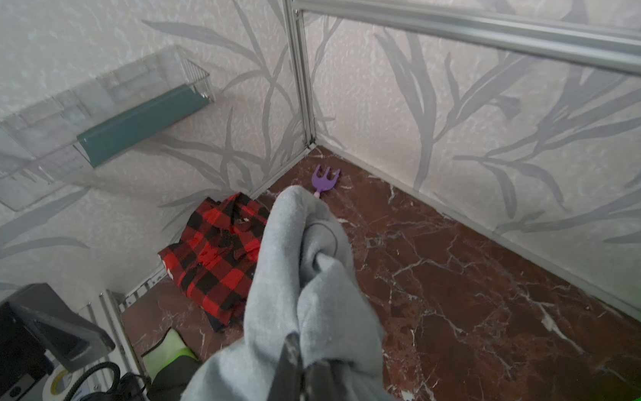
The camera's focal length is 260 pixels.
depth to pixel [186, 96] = 18 in
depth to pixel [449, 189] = 26 in
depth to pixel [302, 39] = 27 in
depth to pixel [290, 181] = 31 in
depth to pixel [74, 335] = 6 in
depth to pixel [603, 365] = 19 in
